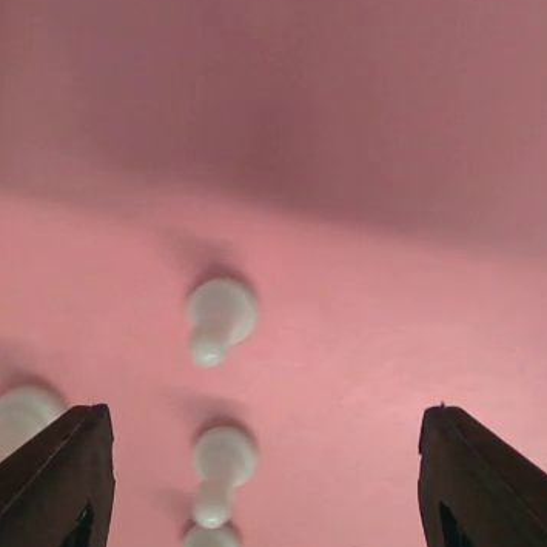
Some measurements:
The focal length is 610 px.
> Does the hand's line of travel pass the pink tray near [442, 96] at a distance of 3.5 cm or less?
No.
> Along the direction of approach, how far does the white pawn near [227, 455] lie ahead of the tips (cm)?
4 cm.
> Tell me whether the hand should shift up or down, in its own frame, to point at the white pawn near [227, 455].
Down.
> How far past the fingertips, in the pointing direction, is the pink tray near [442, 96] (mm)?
53 mm.
